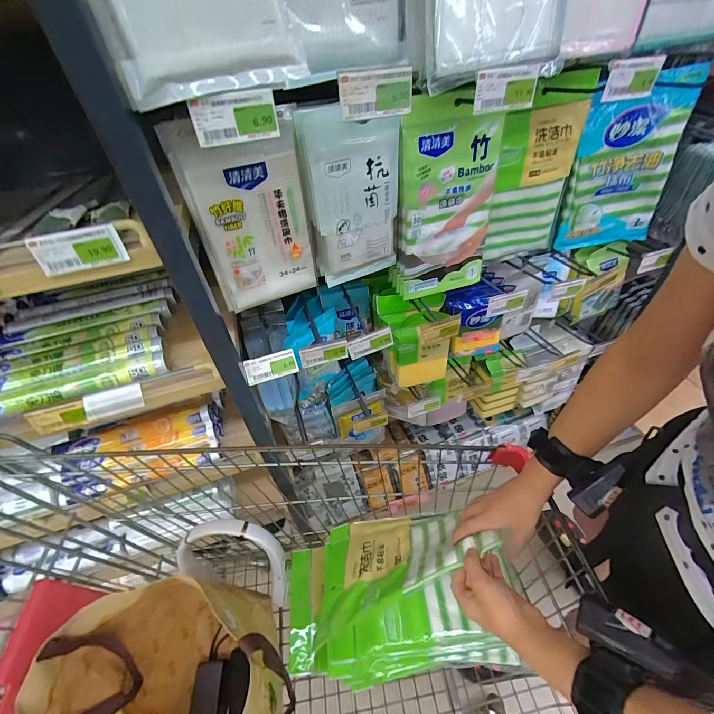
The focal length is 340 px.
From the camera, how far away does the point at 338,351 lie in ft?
1.932

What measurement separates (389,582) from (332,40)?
0.732 m

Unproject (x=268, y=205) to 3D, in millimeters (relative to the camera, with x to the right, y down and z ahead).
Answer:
(-127, -216, 492)

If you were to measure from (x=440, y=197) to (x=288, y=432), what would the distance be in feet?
2.181

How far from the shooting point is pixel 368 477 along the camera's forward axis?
1125mm

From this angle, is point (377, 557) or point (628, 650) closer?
point (628, 650)

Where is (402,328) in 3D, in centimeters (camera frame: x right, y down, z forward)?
(9.1, -5.7, 68.4)

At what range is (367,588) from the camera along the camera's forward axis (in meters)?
0.516

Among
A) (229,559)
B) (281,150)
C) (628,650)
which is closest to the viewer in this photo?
(628,650)

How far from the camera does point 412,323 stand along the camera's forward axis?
68.0 centimetres

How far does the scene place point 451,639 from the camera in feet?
1.729

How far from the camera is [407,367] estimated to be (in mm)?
743

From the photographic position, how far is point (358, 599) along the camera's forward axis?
1.658 ft

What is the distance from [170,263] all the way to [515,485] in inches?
19.98

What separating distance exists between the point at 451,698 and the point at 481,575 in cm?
34.2

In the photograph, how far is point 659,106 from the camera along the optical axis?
585 mm

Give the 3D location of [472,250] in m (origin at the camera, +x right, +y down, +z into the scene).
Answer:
(0.216, -0.198, 0.639)

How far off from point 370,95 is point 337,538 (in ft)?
2.270

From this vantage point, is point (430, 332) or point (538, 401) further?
point (538, 401)

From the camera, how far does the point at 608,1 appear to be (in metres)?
0.431

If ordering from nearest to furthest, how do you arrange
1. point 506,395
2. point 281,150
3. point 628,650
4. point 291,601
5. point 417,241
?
point 628,650 < point 281,150 < point 417,241 < point 291,601 < point 506,395

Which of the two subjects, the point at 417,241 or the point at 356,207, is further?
the point at 417,241

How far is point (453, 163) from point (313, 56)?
0.783 feet
